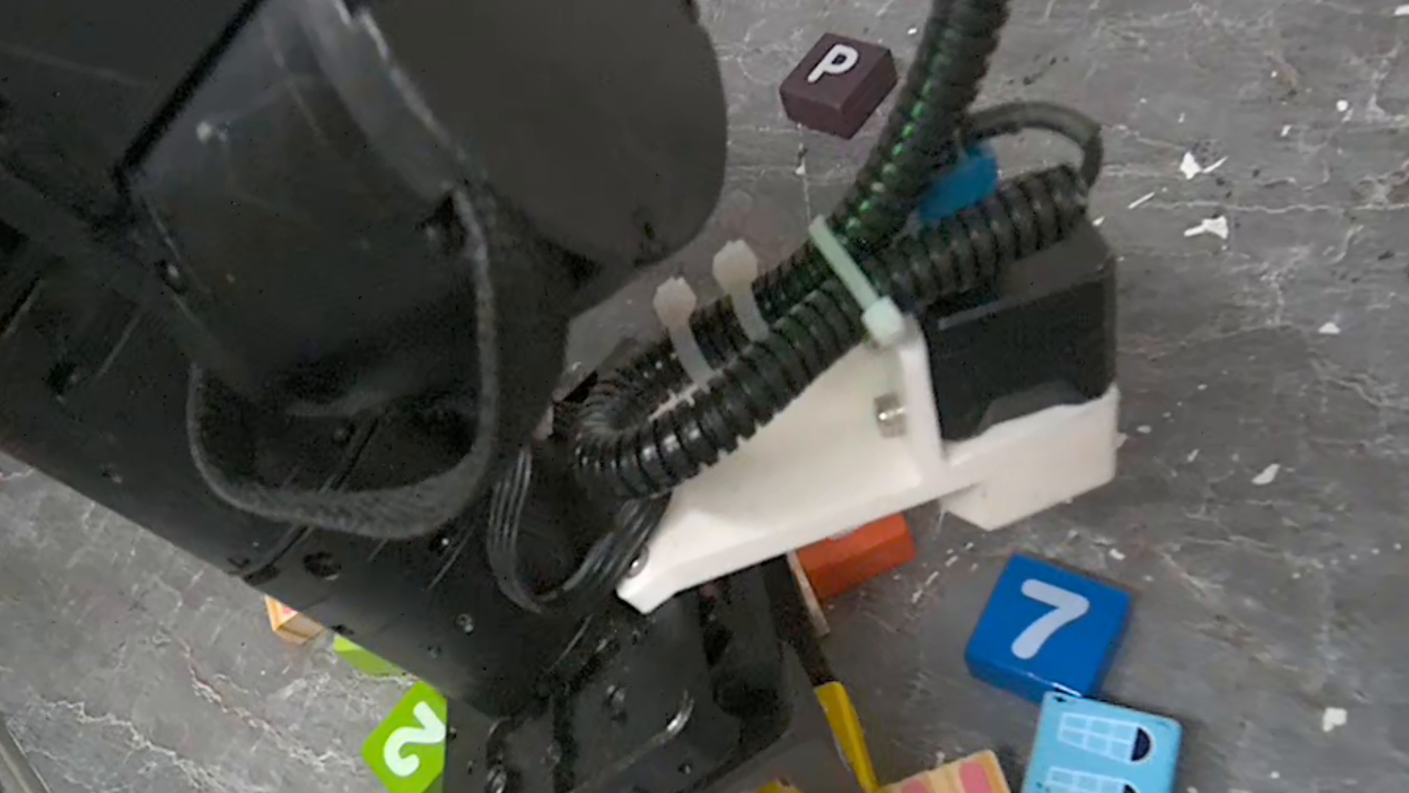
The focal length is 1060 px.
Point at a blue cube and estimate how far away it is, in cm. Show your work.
Location: (1051, 619)
Edges: (1023, 696), (1069, 571)
Size in the image = sqrt((1069 - 1023)^2 + (696 - 571)^2) = 133 px
Physical size ≈ 3.2 cm
Distance from the camera = focal length * physical size / size in the image = 1060 * 3.2 / 133 = 25.5 cm
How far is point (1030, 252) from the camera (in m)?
0.154
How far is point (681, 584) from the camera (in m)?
0.186
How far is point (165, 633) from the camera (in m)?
0.403
